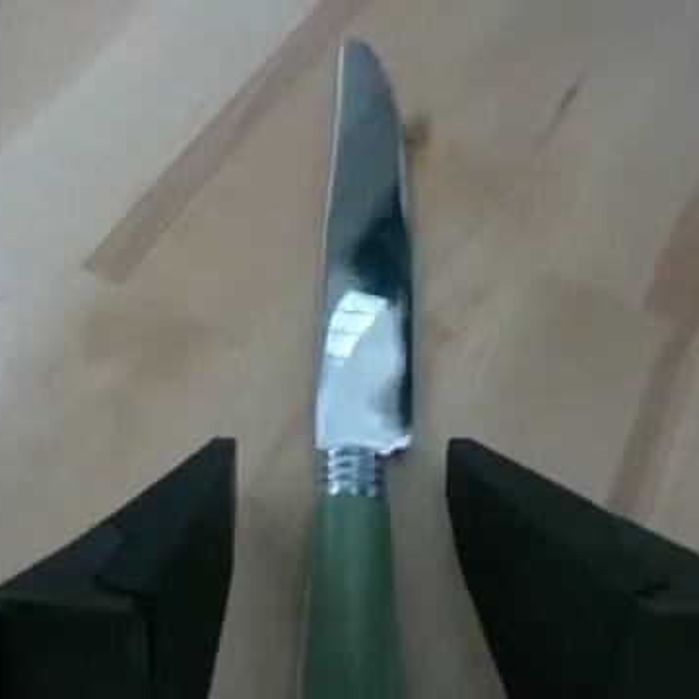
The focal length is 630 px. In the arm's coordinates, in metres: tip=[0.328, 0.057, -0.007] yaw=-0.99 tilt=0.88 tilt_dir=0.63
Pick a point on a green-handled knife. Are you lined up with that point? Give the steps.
Green-handled knife: pixel (354, 389)
Going straight down, the gripper lands at: (345, 465)
Offset right in the picture: about 0.002 m
Offset up in the picture: about 0.013 m
Picture right, in the arm's axes = (cos(yaw), sin(yaw)) = (cos(-0.99), sin(-0.99)) = (0.549, -0.836)
Picture up, in the arm's axes = (-sin(yaw), cos(yaw)) = (0.836, 0.549)
Move = offset right * picture right + offset up * picture up = 0.002 * (0.549, -0.836) + 0.013 * (0.836, 0.549) = (0.012, 0.005) m
New position = tip + move = (0.328, 0.057) + (0.012, 0.005) = (0.340, 0.062) m
Distance to move = sqrt(0.012^2 + 0.005^2) = 0.013 m
Lined up (within 0.02 m)? 0.013 < 0.02, so yes
